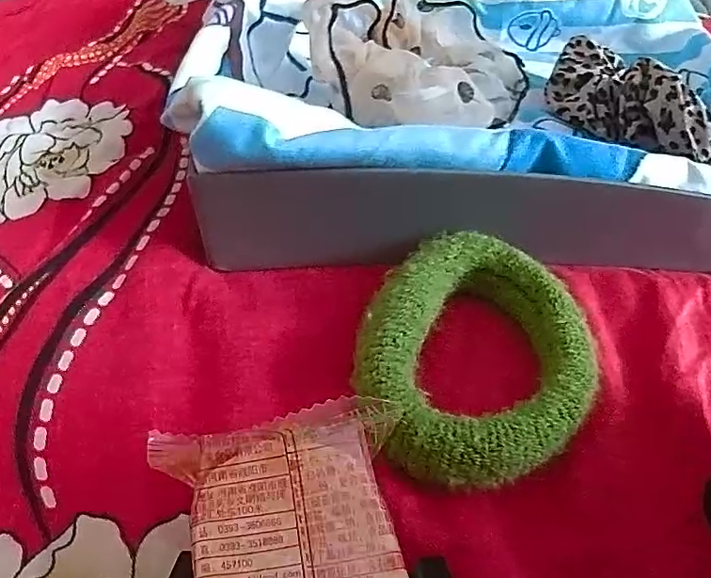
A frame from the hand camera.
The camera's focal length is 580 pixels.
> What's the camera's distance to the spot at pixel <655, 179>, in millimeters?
Somewhere near 183 millimeters.
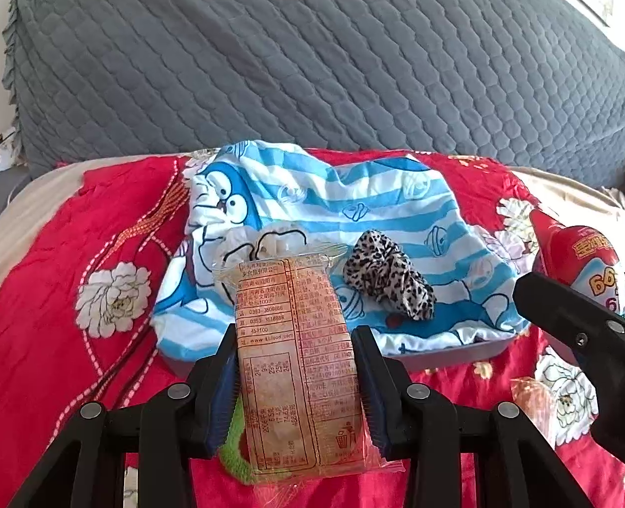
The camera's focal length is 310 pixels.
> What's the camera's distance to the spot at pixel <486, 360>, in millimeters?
Somewhere near 244 millimeters.
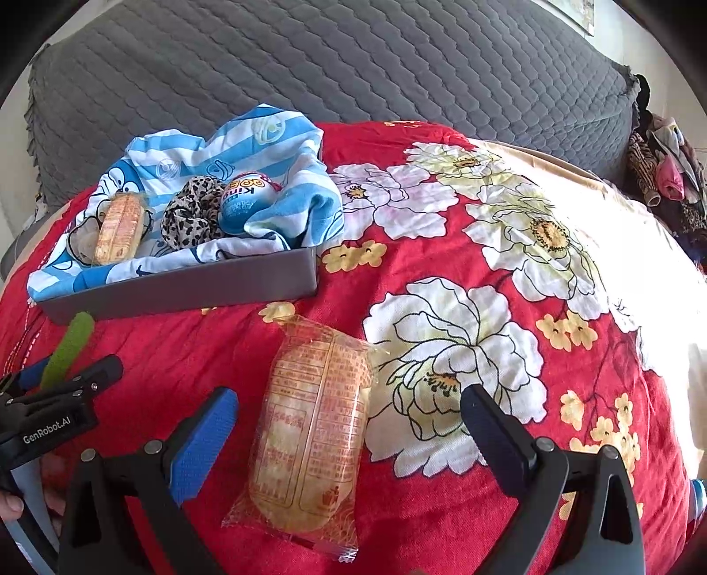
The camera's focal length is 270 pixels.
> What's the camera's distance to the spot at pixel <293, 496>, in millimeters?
Somewhere near 81 millimeters.
